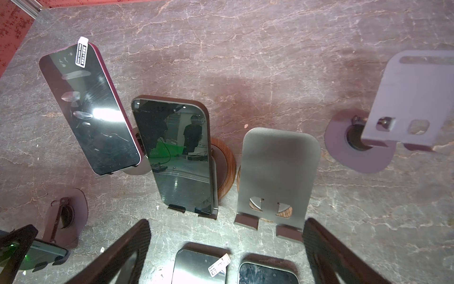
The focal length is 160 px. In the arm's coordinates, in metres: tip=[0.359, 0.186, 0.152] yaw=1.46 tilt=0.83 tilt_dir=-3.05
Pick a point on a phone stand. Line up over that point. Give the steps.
Phone stand: at (71, 216)
Spot straight below the gripper: (240, 214)
Error right in the image ≈ -0.288 m
Error up in the image ≈ -0.009 m
Image right, in the arm's axes = (cos(yaw), sin(yaw)) = (cos(1.46), sin(1.46)) = (0.111, 0.994)
Image up, in the arm's axes = (-sin(yaw), cos(yaw)) = (-0.994, 0.111)
Move = error right × image right + error up × image up = -0.288 × (0.111, 0.994) + (-0.009) × (-0.994, 0.111) = (-0.023, -0.287) m
Target = tip + move = (0.359, 0.186) + (-0.023, -0.287) = (0.336, -0.101) m
Distance to move = √((-0.023)² + (-0.287)²) = 0.288 m
Lined up before moving (within 0.02 m)? 0.288 ≥ 0.02, so no
